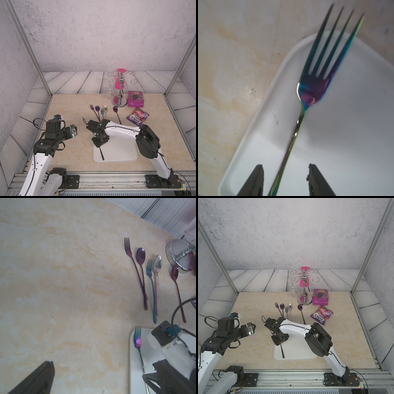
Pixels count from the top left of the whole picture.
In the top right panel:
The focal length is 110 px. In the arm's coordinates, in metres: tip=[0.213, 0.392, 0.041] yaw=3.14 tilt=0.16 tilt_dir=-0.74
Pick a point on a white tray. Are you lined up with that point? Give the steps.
White tray: at (370, 119)
Spot straight below the gripper: (294, 149)
Gap right in the image ≈ 0.061 m
Gap up in the image ≈ 0.036 m
Image right, in the arm's axes = (cos(yaw), sin(yaw)) = (cos(3.14), sin(3.14)) = (-1.000, 0.002)
Image up, in the arm's axes = (-sin(yaw), cos(yaw)) = (-0.002, -1.000)
Move = gap right * image right + gap up * image up = 0.061 * (-1.000, 0.002) + 0.036 * (-0.002, -1.000) = (-0.061, -0.036) m
New position = tip + move = (0.213, 0.392) + (-0.061, -0.036) = (0.152, 0.356) m
Length of the move = sqrt((-0.061)^2 + (-0.036)^2) = 0.071 m
Lined up (within 0.02 m)? 0.071 >= 0.02, so no
